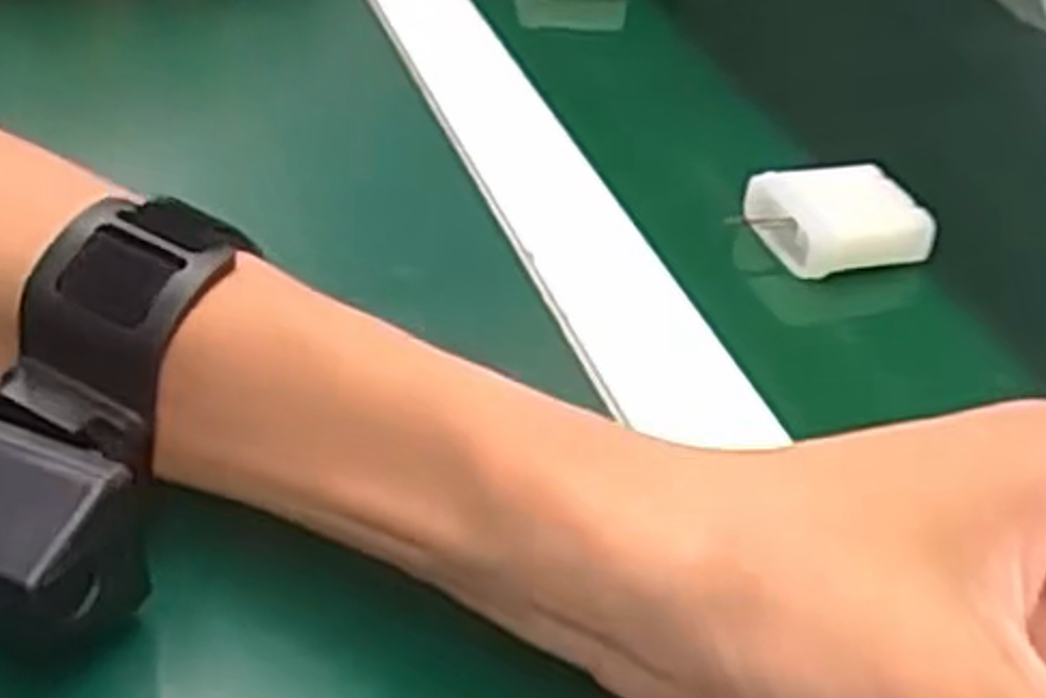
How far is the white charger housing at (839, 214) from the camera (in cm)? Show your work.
Edges: (751, 229), (931, 214)
Physical size ≈ 5.9 cm
Size in the image = √((931 − 751)² + (229 − 214)²) = 181 px
Focal length ≈ 1330 px
Depth = focal length × physical size ÷ size in the image = 1330 × 5.9 ÷ 181 = 43.4 cm
